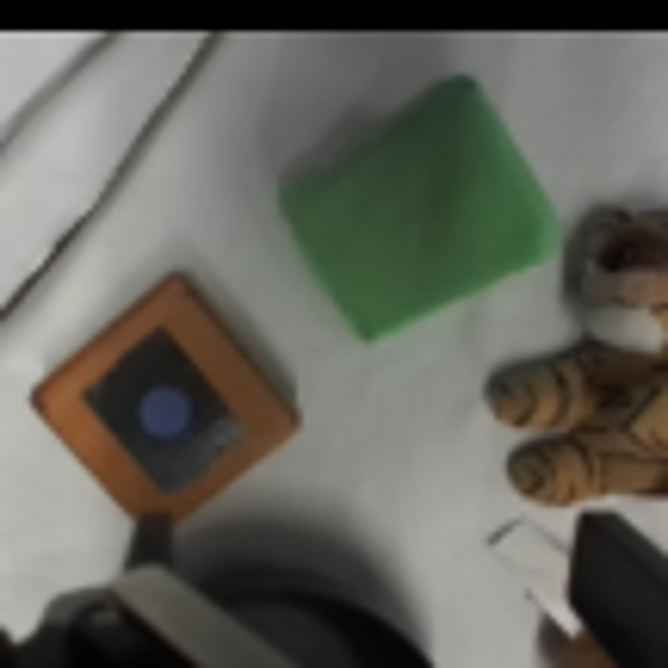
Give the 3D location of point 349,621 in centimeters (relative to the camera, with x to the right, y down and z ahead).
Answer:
(0.8, 14.0, 35.4)

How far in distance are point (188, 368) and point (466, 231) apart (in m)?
0.127

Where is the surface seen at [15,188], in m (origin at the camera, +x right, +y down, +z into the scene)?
(-0.146, -0.067, 0.337)

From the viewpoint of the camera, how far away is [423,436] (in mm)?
375

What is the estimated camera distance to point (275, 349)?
361 mm

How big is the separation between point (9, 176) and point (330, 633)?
268mm

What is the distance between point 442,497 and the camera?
38.0cm

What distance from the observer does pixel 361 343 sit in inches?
14.39

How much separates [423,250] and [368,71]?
0.286 ft

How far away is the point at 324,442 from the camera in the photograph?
36.9 centimetres

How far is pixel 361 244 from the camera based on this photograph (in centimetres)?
33.2

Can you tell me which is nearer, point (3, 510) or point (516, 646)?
point (3, 510)

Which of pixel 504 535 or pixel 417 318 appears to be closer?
pixel 417 318

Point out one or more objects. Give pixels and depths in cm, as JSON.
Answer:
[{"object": "green block", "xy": [417, 201], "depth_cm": 31.8}]

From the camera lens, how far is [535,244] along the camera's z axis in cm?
31.0

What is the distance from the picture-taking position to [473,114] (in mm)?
305

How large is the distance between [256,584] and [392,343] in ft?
0.430

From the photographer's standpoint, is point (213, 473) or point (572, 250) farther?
point (572, 250)
